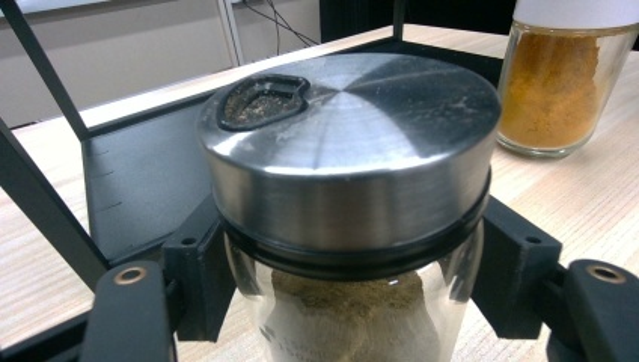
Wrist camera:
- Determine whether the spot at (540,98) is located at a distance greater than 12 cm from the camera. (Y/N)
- Y.
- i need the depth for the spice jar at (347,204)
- About 5.0 cm.
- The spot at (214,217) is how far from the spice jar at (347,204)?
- The distance is about 4.2 cm.
